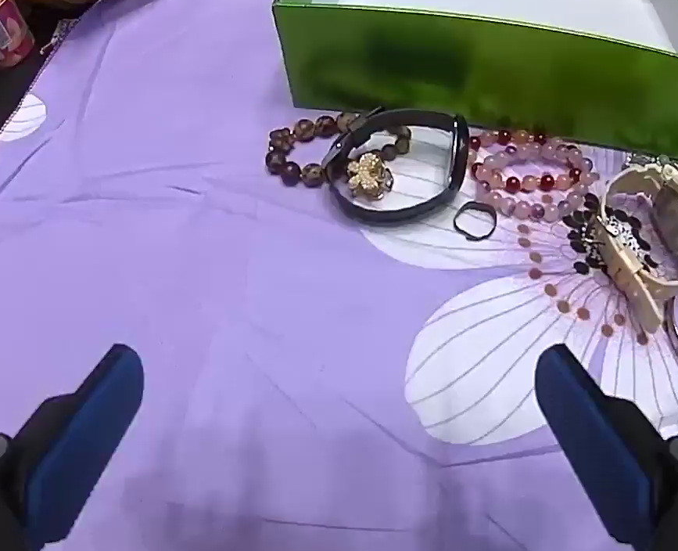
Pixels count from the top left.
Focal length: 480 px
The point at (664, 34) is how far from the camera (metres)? Looks like 0.285 m.
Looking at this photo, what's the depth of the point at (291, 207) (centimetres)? 24.0 cm or so.
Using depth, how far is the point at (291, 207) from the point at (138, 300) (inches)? My estimate is 3.6 in.
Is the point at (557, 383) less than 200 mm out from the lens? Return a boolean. True
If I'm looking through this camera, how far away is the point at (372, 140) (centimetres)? It's 25.6 cm away.
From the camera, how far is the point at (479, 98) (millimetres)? Roughly 233 mm from the viewpoint.
